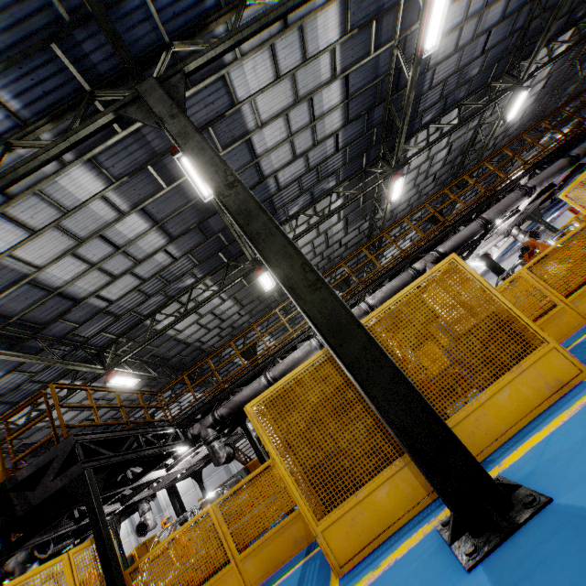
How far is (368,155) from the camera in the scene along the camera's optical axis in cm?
1319

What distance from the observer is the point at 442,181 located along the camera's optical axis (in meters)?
20.3

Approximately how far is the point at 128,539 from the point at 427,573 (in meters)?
40.0

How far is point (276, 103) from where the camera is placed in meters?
8.70

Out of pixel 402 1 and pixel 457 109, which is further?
pixel 457 109

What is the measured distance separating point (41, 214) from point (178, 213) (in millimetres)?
3438

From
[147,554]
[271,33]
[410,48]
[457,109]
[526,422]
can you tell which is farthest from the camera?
[457,109]

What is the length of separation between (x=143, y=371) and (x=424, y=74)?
62.7 ft

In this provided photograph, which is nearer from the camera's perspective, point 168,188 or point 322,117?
point 168,188

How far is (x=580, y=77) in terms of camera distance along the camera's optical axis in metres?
17.8

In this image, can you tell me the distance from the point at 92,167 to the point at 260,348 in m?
19.4

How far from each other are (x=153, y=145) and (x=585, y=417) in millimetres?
9501

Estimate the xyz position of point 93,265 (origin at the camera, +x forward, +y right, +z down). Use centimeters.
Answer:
(921, -626, -88)

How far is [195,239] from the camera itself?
11.0 m

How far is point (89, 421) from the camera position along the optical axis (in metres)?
17.1

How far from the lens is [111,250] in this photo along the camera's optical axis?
9242 millimetres

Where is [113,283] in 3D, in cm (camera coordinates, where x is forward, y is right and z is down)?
(1031, -630, -34)

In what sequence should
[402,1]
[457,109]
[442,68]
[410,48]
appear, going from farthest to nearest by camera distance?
[457,109] > [442,68] > [410,48] > [402,1]

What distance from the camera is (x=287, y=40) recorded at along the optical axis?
755 cm

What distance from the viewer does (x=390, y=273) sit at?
10.4 m

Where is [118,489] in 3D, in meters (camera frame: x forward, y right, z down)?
(8.74, -5.20, 5.86)

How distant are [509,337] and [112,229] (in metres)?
9.90
